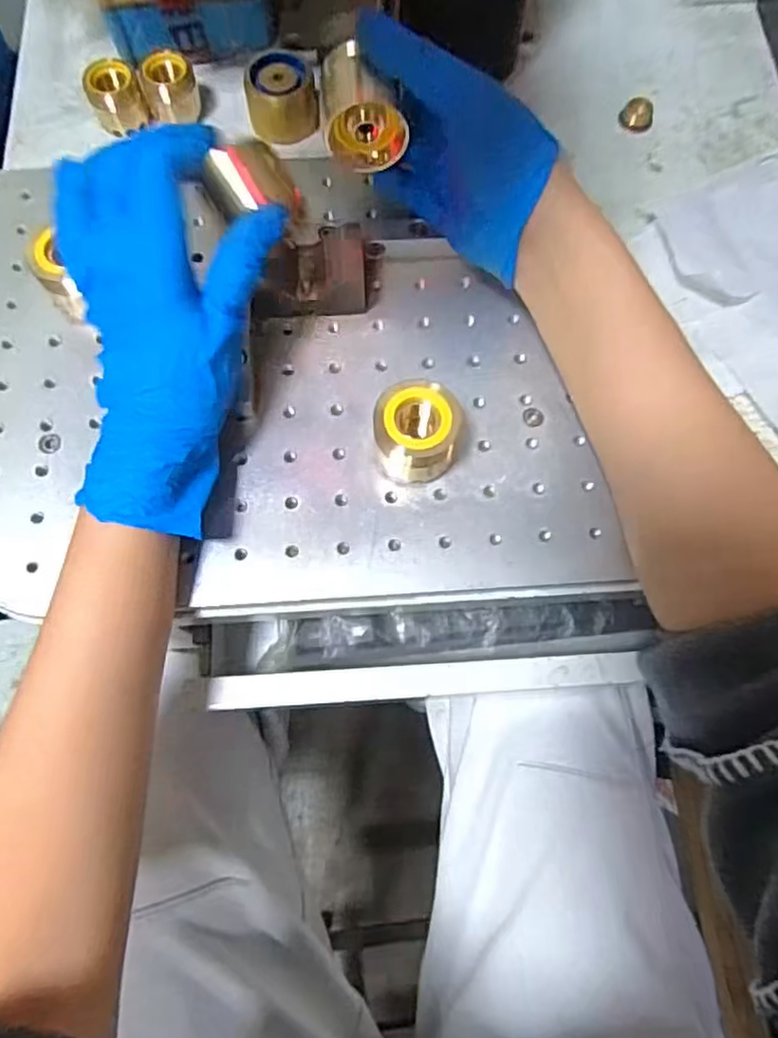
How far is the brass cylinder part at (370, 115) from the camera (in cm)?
31.1
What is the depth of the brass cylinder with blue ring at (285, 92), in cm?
39.5
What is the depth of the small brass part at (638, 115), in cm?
41.3
